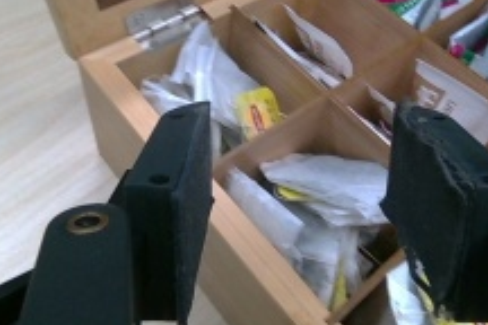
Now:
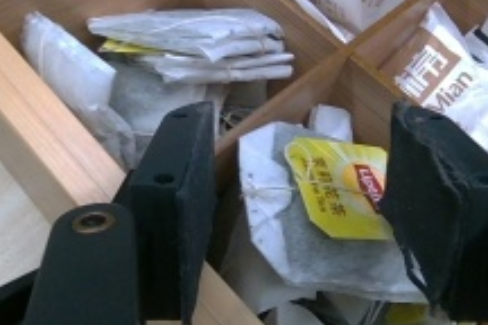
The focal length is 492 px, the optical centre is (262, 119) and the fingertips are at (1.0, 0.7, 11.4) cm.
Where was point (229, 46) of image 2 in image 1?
[369, 199]
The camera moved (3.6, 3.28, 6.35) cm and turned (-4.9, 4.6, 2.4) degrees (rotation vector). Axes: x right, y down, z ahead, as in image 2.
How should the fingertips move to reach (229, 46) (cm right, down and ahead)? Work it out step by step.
In image 1: (369, 199)
Lens distortion: small
Without the rotation = (369, 199) rotated by (4.9, -4.6, -2.4) degrees = (330, 152)
Parallax in y = 152 - 46 = 106 px
Pixels from centre = 152 - 119 = 33 px
Depth = (focal length * move down - pixels from centre * move ahead) / parallax = (492 * 3.28 - 33 * 6.35) / 106 = (1613.76 - 209.55) / 106 = 1404.21 / 106 = 13.2 cm
Right of the camera = (x - centre x) * depth / focal length = (229 - 262) * 13.2 / 492 = -0.9 cm
Down from the camera = (y - centre y) * depth / focal length = (46 - 119) * 13.2 / 492 = -2.0 cm
Offset = (right, down, depth) - fingertips = (-0.9, -2.0, 13.2) - (1.0, 0.7, 11.4) = (-1.9, -2.7, 1.8) cm
Is that point where the fingertips would close? no
